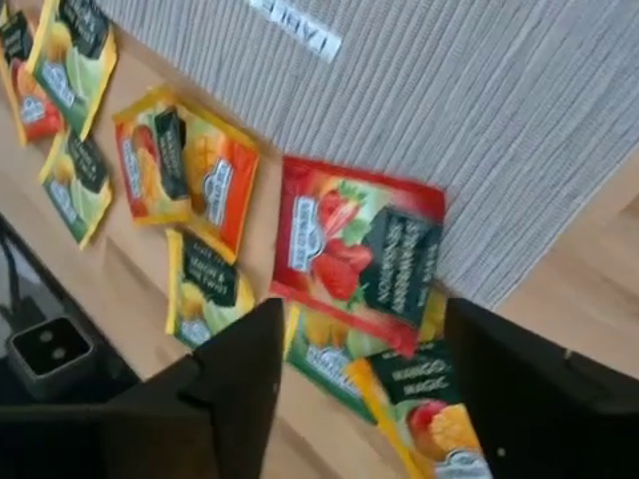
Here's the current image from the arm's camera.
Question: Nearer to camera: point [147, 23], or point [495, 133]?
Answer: I'd say point [495, 133].

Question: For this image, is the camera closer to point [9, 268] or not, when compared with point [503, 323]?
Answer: no

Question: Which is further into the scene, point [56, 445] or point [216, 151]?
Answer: I'd go with point [216, 151].

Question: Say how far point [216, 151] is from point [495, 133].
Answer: Roughly 127 mm in a straight line.

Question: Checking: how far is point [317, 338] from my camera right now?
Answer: That's 204 mm.

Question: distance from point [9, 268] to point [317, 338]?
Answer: Close to 323 mm.

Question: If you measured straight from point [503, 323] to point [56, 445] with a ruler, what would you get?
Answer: Roughly 79 mm.

